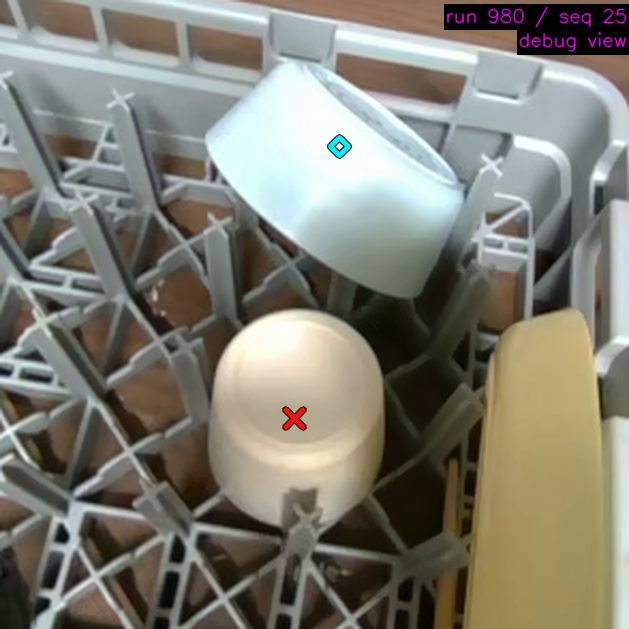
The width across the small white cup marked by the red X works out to 6 cm.
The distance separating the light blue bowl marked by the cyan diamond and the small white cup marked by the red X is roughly 10 cm.
